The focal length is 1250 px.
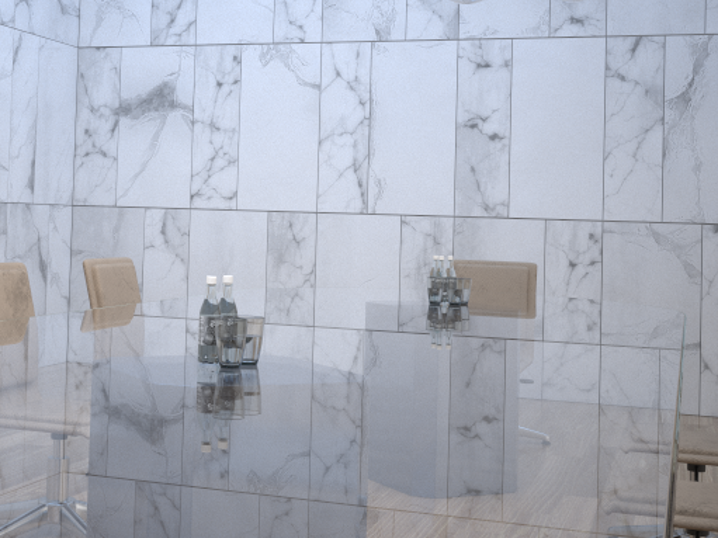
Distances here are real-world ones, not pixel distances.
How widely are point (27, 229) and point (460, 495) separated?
7.69 m

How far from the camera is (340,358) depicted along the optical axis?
130 inches

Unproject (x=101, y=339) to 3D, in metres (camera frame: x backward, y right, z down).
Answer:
(-3.53, -0.73, 0.20)

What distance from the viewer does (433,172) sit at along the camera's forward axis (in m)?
8.90

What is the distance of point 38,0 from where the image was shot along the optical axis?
892 cm

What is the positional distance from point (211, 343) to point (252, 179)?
6279 millimetres

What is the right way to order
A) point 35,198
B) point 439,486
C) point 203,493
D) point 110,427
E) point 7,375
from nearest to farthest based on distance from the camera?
point 203,493 < point 439,486 < point 110,427 < point 7,375 < point 35,198

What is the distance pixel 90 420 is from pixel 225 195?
7.21 m

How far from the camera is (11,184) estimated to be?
8.70 meters

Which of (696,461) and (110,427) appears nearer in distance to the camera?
(110,427)

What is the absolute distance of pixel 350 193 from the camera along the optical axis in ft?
29.7

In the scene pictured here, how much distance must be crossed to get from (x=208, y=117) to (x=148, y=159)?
0.59 m

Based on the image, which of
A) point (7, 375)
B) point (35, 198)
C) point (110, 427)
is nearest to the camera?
point (110, 427)

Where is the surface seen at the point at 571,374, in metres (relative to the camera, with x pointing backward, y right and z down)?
(-3.18, 0.52, 0.26)

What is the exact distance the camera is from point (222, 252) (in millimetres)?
9318

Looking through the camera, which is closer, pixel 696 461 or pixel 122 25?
pixel 696 461

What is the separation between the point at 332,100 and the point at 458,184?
1.11m

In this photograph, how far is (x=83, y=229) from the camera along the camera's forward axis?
9.60 m

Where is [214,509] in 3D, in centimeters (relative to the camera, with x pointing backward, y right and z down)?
(-156, -18, 30)

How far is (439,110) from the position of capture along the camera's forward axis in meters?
8.88

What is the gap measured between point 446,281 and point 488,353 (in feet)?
7.20

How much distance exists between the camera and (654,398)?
280 centimetres

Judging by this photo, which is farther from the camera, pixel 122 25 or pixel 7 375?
pixel 122 25
